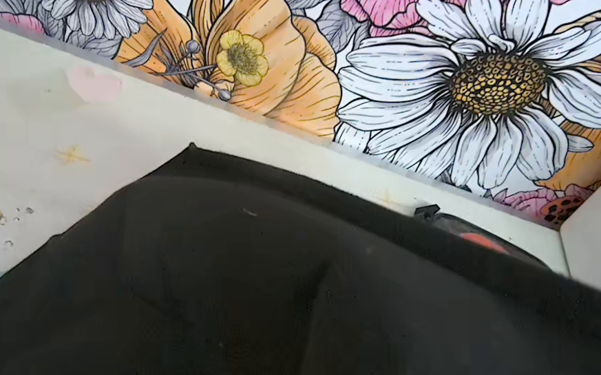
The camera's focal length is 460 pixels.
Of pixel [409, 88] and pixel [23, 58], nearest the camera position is pixel [23, 58].
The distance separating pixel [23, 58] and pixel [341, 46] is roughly 31.9 cm.
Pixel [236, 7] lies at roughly 48.5 cm from the camera.
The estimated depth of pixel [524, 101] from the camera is 54.9 cm.
